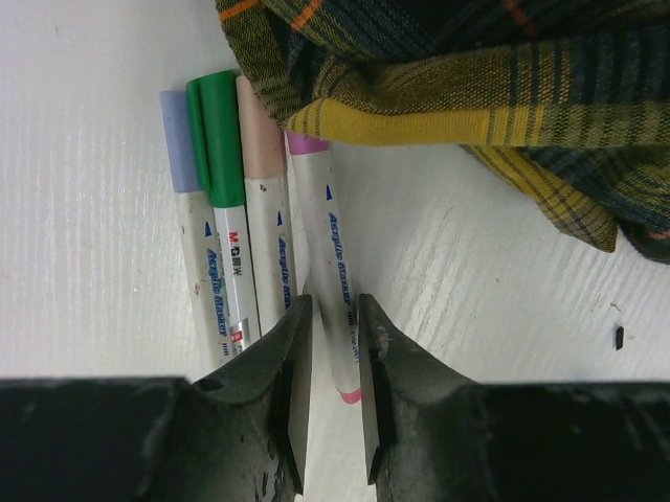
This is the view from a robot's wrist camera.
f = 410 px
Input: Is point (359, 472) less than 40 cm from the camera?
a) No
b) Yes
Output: b
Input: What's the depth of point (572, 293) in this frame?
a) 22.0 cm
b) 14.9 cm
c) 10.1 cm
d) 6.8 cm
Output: b
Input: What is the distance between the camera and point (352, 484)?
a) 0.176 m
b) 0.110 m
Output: a
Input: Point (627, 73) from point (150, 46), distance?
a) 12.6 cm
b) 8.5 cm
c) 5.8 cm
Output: a
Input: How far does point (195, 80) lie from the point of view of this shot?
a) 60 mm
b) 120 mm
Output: b
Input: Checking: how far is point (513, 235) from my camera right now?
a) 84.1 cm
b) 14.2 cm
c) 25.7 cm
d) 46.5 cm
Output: b
